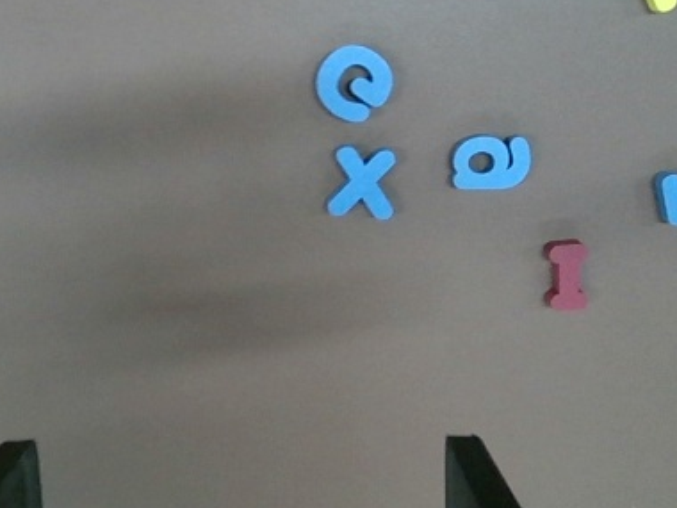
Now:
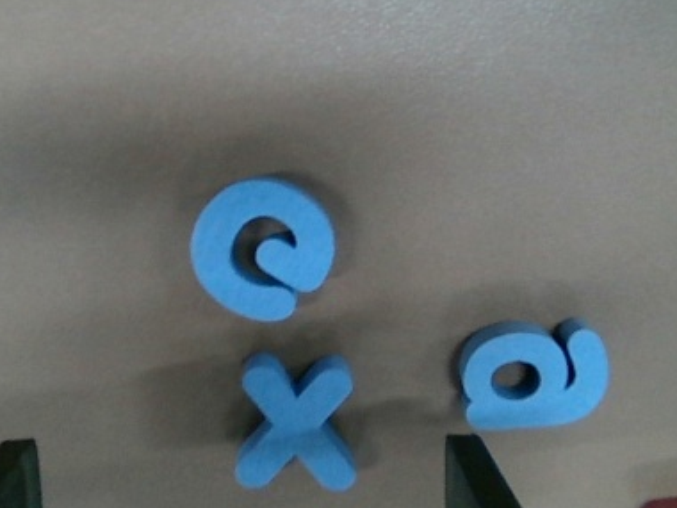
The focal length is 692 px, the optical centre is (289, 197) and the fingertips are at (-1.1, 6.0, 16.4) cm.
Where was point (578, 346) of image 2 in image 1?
[515, 146]
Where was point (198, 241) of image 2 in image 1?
[320, 77]
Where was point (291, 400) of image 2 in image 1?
[361, 166]
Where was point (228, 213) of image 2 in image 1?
[337, 62]
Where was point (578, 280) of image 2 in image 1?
[517, 112]
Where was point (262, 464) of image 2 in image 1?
[343, 203]
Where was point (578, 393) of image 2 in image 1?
[513, 171]
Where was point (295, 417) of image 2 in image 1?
[363, 176]
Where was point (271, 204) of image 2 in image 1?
[361, 58]
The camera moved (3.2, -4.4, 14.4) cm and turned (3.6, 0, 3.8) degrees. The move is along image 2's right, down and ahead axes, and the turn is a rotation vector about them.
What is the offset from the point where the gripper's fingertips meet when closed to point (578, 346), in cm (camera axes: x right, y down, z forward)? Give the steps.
Match in image 1: (515, 146)
Lens distortion: small
Without the rotation = (515, 146) rotated by (-3.6, 0, -3.8) degrees = (512, 175)
Shift in y = 175 - 346 = -171 px
Pixels from centre = 175 - 197 = -22 px
Depth = (focal length * move down - pixels from centre * move ahead) / shift = (692 * (-4.4) - (-22) * 14.4) / (-171) = (-3044.8 - (-316.8)) / (-171) = -2728 / (-171) = 16.0 cm
Right of the camera = (x - centre x) * depth / focal length = (578 - 289) * 16.0 / 692 = 6.7 cm
Down from the camera = (y - centre y) * depth / focal length = (346 - 197) * 16.0 / 692 = 3.4 cm
Offset = (right, down, depth) - fingertips = (6.7, 3.4, 16.0) - (-1.1, 6.0, 16.4) = (7.8, -2.6, -0.4) cm
If I closed now, would that point be between the fingertips? no
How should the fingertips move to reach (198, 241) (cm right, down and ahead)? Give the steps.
Match in image 1: (320, 77)
Lens distortion: small
Without the rotation = (320, 77) rotated by (-3.6, 0, -3.8) degrees = (313, 120)
Shift in y = 120 - 241 = -121 px
Pixels from centre = 120 - 197 = -77 px
Depth = (focal length * move down - pixels from centre * move ahead) / shift = (692 * (-4.4) - (-77) * 14.4) / (-121) = (-3044.8 - (-1108.8)) / (-121) = -1936 / (-121) = 16.0 cm
Right of the camera = (x - centre x) * depth / focal length = (198 - 289) * 16.0 / 692 = -2.1 cm
Down from the camera = (y - centre y) * depth / focal length = (241 - 197) * 16.0 / 692 = 1.0 cm
Offset = (right, down, depth) - fingertips = (-2.1, 1.0, 16.0) - (-1.1, 6.0, 16.4) = (-1.0, -5.0, -0.4) cm
If I closed now, would that point be between the fingertips? no
